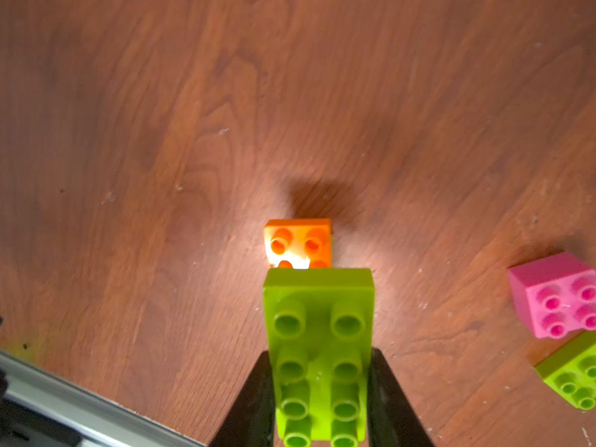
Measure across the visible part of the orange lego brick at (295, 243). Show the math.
True size ~ 3.1 cm
Endpoints: (265, 244), (331, 243)
Size in pixels = sqrt((331 - 265)**2 + (244 - 243)**2) = 66 px
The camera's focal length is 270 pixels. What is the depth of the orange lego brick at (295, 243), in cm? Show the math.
Distance from the camera = focal length * true size / size in pixels = 270 * 3.1 / 66 = 12.7 cm
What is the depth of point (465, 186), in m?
0.144
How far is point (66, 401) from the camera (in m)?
0.233
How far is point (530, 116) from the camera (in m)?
0.131
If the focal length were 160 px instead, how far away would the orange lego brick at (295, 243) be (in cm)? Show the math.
Distance from the camera = focal length * true size / size in pixels = 160 * 3.1 / 66 = 7.5 cm
